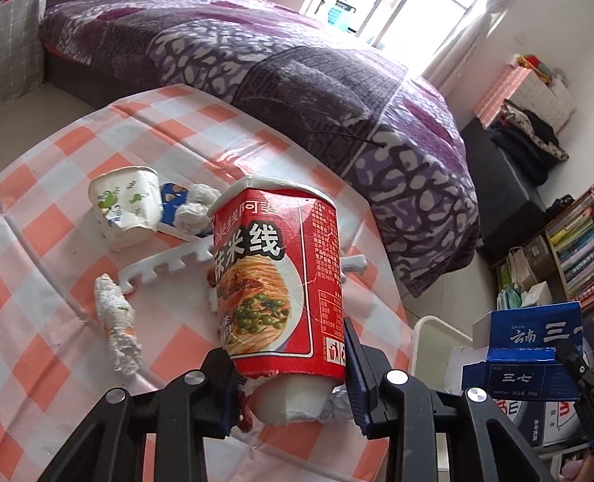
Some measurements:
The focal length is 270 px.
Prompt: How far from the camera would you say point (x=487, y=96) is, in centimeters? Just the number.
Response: 157.9

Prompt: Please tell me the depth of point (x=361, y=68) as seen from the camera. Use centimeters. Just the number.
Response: 67.1

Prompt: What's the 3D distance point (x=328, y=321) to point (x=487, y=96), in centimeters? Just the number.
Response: 247.5

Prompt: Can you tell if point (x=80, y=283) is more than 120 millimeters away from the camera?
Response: Yes

